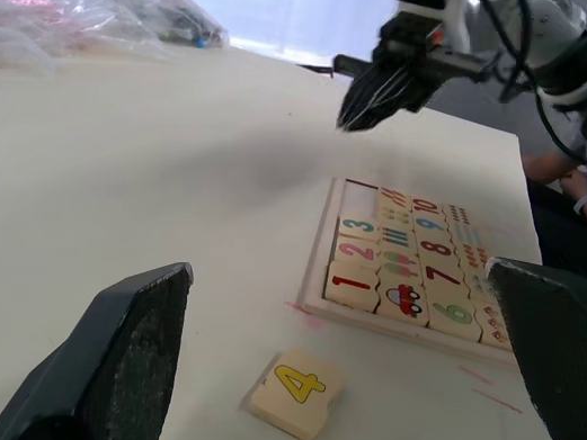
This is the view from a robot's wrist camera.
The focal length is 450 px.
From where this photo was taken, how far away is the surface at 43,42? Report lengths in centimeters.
It's 49.9 centimeters away.
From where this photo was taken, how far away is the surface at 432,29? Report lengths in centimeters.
It's 28.5 centimeters away.
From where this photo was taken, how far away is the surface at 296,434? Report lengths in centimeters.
It's 15.2 centimeters away.
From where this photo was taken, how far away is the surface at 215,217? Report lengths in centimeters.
It's 27.4 centimeters away.
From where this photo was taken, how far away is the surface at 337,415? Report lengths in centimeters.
It's 16.5 centimeters away.
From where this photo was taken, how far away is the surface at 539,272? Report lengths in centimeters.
It's 8.5 centimeters away.
